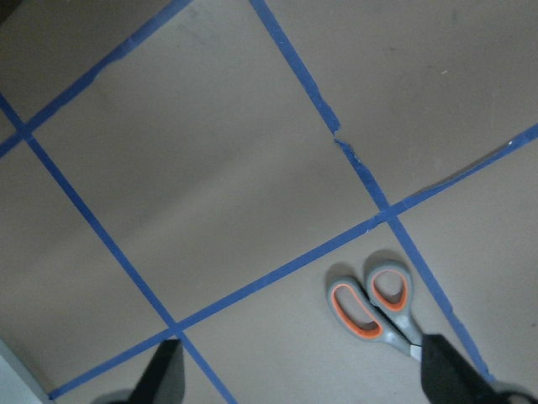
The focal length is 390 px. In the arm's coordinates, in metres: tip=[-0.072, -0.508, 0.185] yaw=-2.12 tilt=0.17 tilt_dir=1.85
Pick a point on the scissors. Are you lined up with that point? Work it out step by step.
Scissors: pixel (391, 326)
Where the gripper would land: (310, 218)
Error right in the picture ≈ 0.073 m
Error up in the picture ≈ -0.100 m
Picture right, in the arm's axes = (cos(yaw), sin(yaw)) = (cos(-2.12), sin(-2.12)) = (-0.522, -0.853)
Picture up, in the arm's axes = (-sin(yaw), cos(yaw)) = (0.853, -0.522)
Move = error right · picture right + error up · picture up = 0.073 · (-0.522, -0.853) + (-0.100) · (0.853, -0.522) = (-0.123, -0.010) m
Target = tip + move = (-0.072, -0.508) + (-0.123, -0.010) = (-0.195, -0.518) m
Length of the move = √((-0.123)² + (-0.010)²) = 0.123 m
Lined up (within 0.02 m)? 0.123 ≥ 0.02, so no
